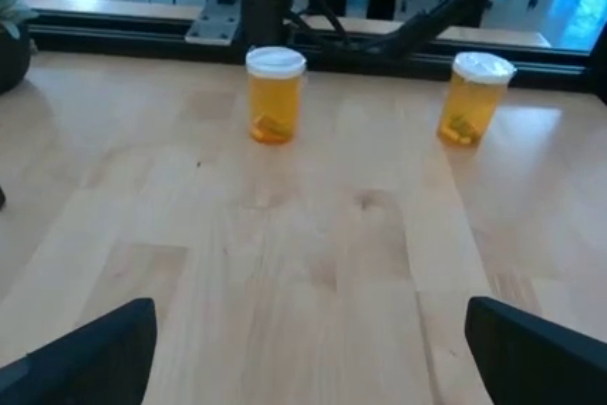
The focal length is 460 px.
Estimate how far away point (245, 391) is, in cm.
22.3
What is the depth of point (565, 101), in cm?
47.0
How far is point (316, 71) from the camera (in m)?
0.493
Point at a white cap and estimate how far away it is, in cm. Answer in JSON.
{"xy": [276, 63], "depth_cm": 34.9}
